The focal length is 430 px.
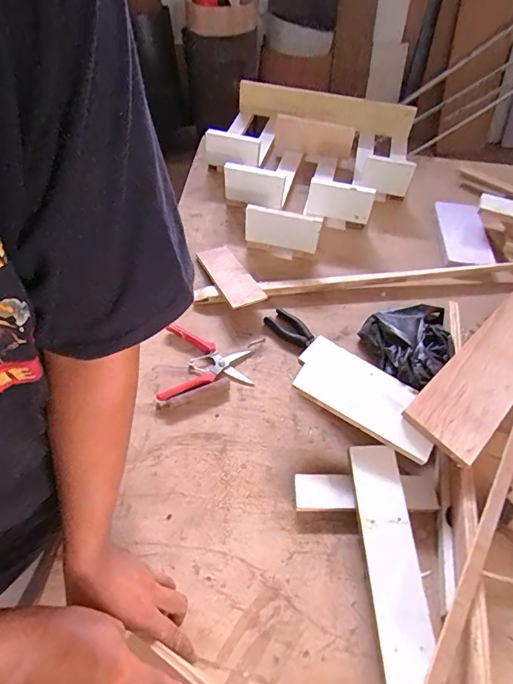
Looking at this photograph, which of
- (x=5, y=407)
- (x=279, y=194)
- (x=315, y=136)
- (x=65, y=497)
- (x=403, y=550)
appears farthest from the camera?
(x=315, y=136)

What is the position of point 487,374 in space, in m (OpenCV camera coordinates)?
(0.370, 0.052, 0.680)

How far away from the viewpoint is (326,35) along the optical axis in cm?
190.3

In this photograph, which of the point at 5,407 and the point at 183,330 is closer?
the point at 5,407

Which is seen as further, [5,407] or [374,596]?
[374,596]

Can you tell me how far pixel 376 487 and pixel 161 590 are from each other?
30.4cm

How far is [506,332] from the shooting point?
2.529ft

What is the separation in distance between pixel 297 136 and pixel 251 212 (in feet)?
1.198

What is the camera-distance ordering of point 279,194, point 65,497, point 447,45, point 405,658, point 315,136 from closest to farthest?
point 65,497 → point 405,658 → point 279,194 → point 315,136 → point 447,45

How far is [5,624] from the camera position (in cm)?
35.5

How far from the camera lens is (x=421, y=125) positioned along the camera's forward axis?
7.231 ft

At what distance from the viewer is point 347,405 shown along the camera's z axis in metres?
0.608

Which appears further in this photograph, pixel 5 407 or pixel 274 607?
pixel 274 607

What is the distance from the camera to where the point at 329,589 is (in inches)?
21.22

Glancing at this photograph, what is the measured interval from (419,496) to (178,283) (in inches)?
19.51

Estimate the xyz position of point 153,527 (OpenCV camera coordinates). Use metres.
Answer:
(-0.139, 0.250, 0.574)

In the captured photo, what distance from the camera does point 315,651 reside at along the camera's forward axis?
0.501 m

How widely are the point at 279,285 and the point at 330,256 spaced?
0.470 feet

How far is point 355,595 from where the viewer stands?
21.05 inches

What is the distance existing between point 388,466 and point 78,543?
0.407m

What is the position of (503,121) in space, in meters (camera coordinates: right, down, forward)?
(1.249, -1.116, 2.155)

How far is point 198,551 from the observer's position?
21.95 inches

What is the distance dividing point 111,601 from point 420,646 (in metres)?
0.355
